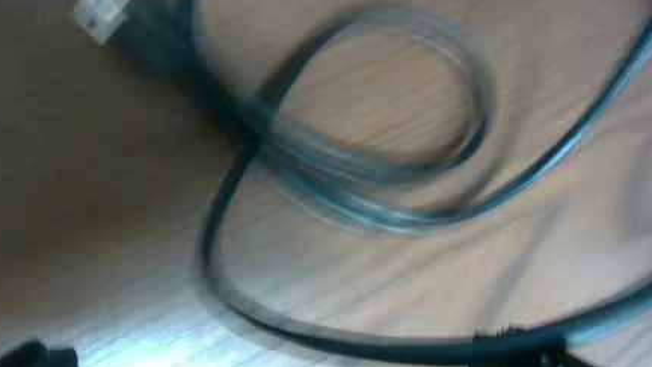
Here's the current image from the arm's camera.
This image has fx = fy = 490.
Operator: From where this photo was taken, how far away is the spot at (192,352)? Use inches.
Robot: I'd say 5.7 inches.
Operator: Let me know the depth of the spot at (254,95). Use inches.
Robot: Maybe 6.3 inches.
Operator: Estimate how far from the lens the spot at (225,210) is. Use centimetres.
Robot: The camera is 15.3 centimetres from the spot at (225,210).
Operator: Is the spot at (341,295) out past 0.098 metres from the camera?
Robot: Yes.
